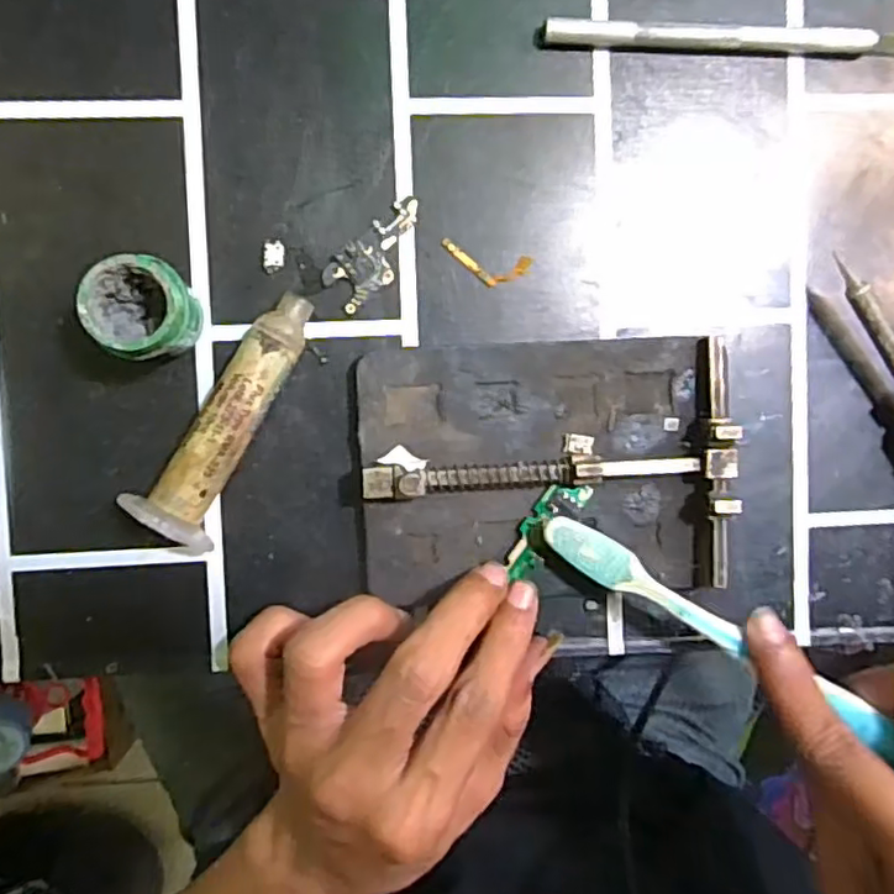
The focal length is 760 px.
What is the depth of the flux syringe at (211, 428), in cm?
25.0
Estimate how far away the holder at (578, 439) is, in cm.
25.9
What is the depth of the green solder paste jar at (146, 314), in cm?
24.0
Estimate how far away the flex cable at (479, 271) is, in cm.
26.3
